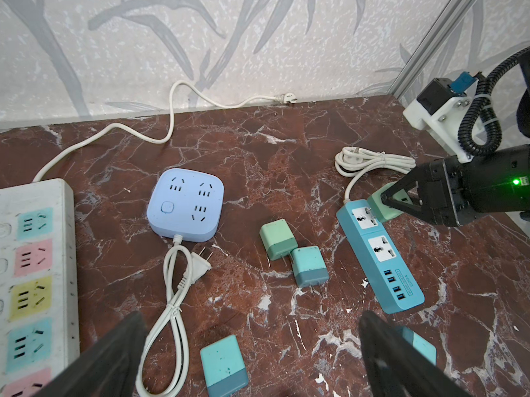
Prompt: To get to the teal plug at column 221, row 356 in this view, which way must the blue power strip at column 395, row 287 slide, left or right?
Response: left

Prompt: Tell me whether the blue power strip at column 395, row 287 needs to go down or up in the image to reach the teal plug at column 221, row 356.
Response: down

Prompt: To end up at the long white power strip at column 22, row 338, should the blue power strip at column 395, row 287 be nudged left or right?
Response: left

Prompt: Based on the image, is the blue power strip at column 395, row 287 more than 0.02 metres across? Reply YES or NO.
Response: YES

